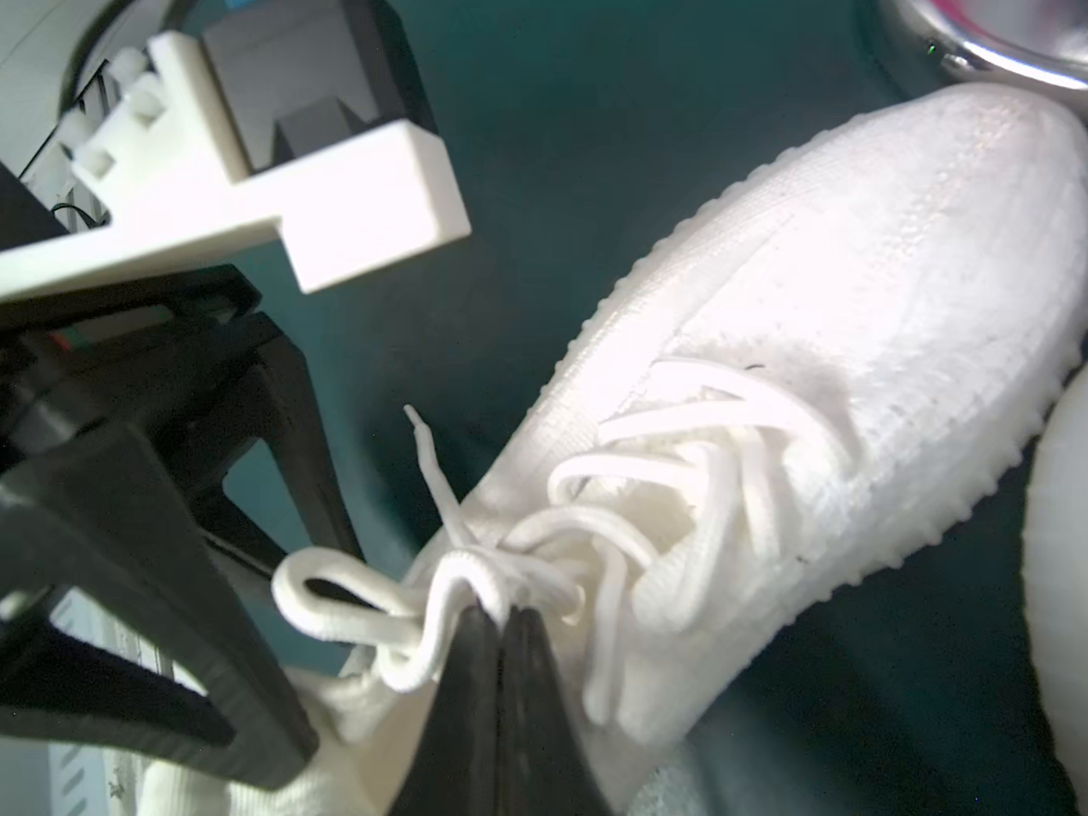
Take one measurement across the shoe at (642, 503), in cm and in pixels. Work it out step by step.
True size: about 19.2 cm
Opposite edges: (349, 750), (1085, 131)
Size in pixels = sqrt((1085 - 349)^2 + (750 - 131)^2) = 962 px
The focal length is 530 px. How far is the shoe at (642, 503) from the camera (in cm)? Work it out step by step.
Distance from the camera = focal length * true size / size in pixels = 530 * 19.2 / 962 = 10.6 cm
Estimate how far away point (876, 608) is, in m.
0.131
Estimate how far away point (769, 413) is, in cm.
9.8
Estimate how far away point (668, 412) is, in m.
0.105
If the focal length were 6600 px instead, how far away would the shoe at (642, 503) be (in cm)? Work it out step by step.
Distance from the camera = focal length * true size / size in pixels = 6600 * 19.2 / 962 = 131.7 cm
